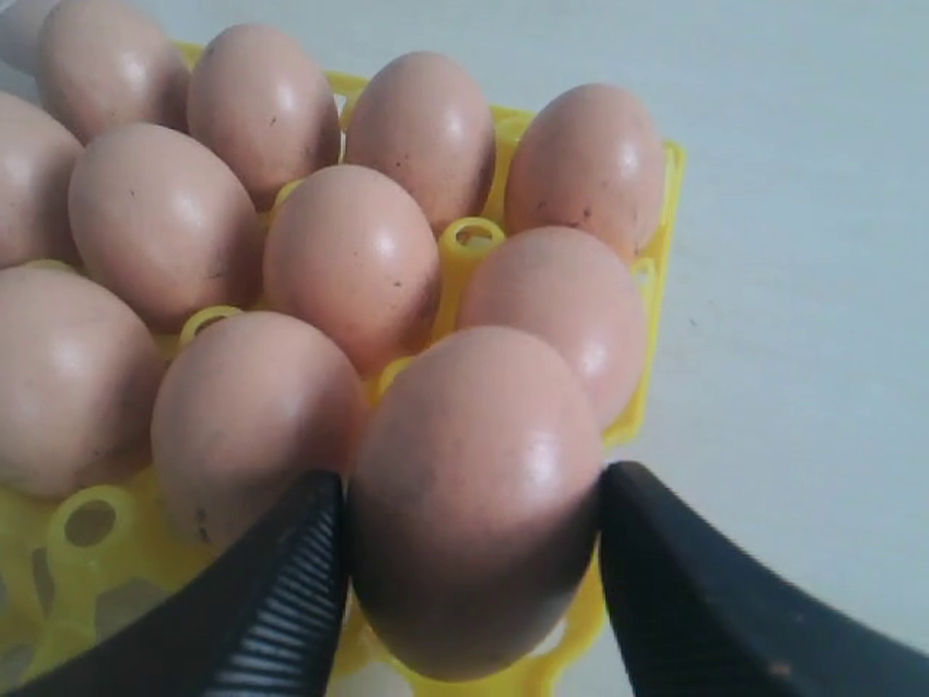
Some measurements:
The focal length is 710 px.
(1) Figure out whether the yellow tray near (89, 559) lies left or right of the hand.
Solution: Left, as far as I can tell.
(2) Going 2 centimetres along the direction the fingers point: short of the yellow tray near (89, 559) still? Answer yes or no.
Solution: No.
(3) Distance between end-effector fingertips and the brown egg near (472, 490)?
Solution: roughly 27 millimetres
